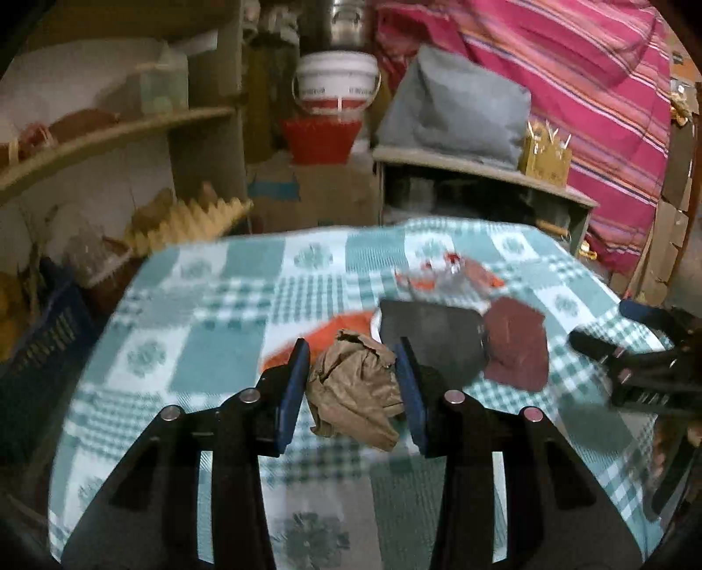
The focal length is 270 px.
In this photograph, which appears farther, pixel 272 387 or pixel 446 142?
pixel 446 142

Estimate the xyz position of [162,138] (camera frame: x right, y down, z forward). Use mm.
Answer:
(-553, -414, 573)

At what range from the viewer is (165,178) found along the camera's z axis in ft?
2.07

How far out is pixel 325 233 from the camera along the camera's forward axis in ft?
1.22

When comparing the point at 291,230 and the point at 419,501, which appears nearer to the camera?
the point at 419,501

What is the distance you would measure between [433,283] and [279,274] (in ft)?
0.57

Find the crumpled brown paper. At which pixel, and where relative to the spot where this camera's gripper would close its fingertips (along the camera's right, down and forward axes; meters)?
[356,395], offset (0.002, 0.011, -0.030)

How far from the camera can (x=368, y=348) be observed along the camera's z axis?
11.7 cm

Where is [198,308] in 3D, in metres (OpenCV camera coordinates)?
(-0.163, 0.031, 0.257)

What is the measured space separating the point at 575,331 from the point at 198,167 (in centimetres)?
85.1

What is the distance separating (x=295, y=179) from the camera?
2.156 ft

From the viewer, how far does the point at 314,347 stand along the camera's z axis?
7.08 inches

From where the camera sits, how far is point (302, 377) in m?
0.10

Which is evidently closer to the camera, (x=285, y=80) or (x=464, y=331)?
(x=464, y=331)

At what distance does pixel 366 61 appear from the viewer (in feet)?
2.25

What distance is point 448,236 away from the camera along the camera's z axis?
393 mm

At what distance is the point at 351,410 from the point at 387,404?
0.02m

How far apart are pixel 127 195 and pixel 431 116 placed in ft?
3.01
